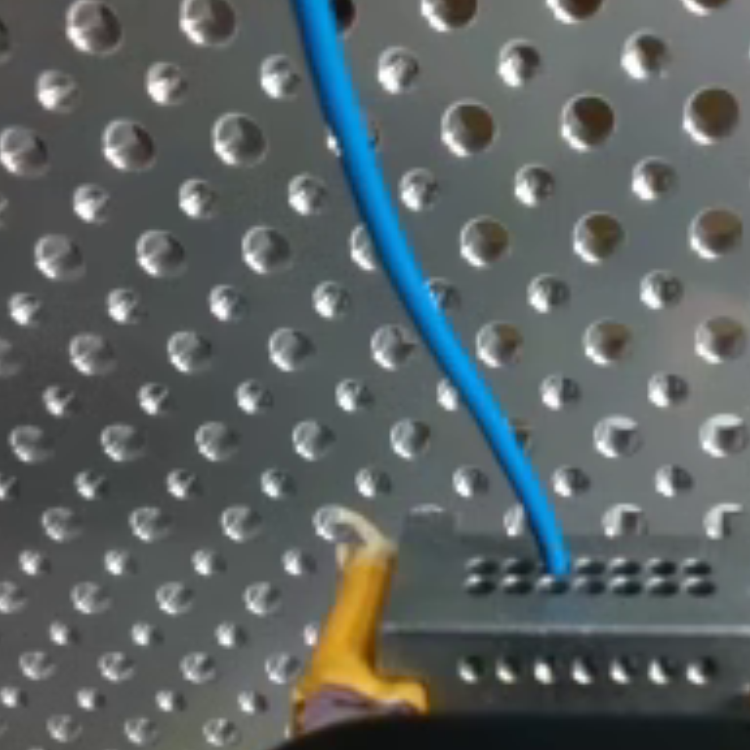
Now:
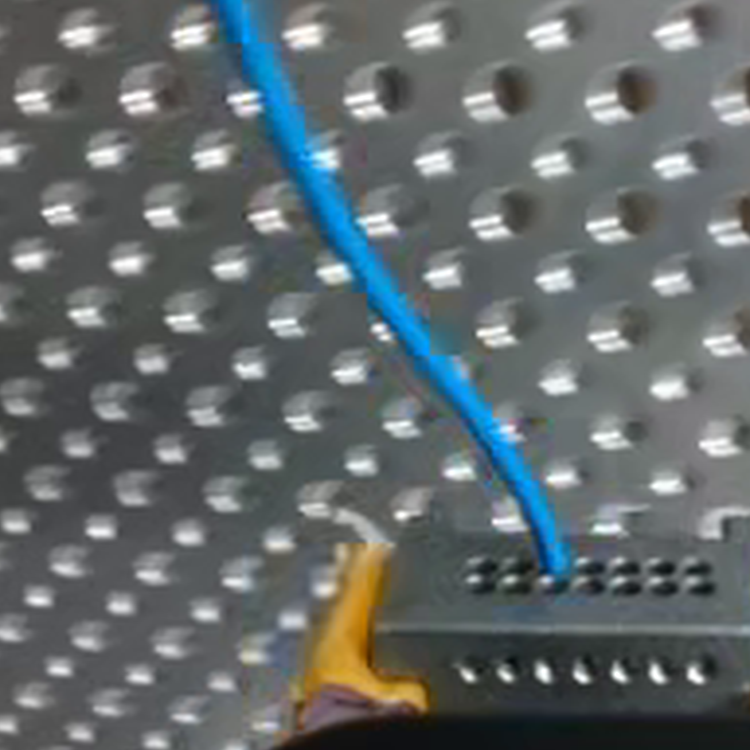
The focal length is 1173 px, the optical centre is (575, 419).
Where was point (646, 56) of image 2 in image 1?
out of view
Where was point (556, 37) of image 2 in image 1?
out of view
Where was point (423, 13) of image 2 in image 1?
out of view
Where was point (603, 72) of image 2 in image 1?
out of view
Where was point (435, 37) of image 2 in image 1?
out of view
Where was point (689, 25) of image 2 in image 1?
out of view
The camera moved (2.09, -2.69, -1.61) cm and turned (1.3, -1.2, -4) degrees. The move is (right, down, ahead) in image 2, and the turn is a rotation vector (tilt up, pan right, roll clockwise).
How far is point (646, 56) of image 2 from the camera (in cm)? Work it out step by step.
In image 1: out of view, so can't triangulate
Depth by eye ≈ 17.7 cm
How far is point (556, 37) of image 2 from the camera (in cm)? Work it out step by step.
In image 1: out of view, so can't triangulate
Depth by eye ≈ 17.9 cm
